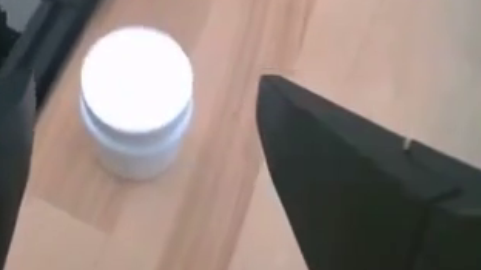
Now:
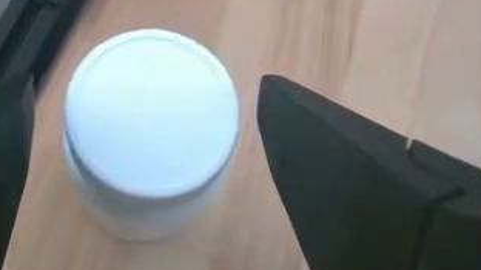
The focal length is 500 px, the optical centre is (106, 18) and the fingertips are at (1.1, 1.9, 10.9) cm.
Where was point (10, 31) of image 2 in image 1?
[38, 28]
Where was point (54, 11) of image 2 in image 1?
[73, 12]
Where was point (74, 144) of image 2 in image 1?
[87, 101]
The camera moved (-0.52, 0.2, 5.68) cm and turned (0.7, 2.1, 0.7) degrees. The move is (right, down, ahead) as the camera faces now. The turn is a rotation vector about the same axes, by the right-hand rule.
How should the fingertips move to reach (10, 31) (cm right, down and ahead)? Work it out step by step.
Match in image 1: (38, 28)
Lens distortion: small, but the shift is too small to rely on once the turn is undone
Depth: about 17.9 cm
Right of the camera = (x - centre x) * depth / focal length = (10 - 106) * 17.9 / 500 = -3.4 cm
Down from the camera = (y - centre y) * depth / focal length = (31 - 18) * 17.9 / 500 = 0.5 cm
Offset = (right, down, depth) - fingertips = (-3.4, 0.5, 17.9) - (1.1, 1.9, 10.9) = (-4.5, -1.4, 7.0) cm
Between the fingers? no
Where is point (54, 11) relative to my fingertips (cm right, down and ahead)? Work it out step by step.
Match in image 1: (73, 12)
Lens distortion: small
Without the rotation = (73, 12) rotated by (-0.7, -2.1, -0.7) degrees = (55, 19)
Shift in y = 19 - 11 = 8 px, too small to triangulate
Depth: about 18.3 cm
Right of the camera = (x - centre x) * depth / focal length = (54 - 106) * 18.3 / 500 = -1.9 cm
Down from the camera = (y - centre y) * depth / focal length = (11 - 18) * 18.3 / 500 = -0.3 cm
Offset = (right, down, depth) - fingertips = (-1.9, -0.3, 18.3) - (1.1, 1.9, 10.9) = (-3.0, -2.2, 7.4) cm
Between the fingers? no
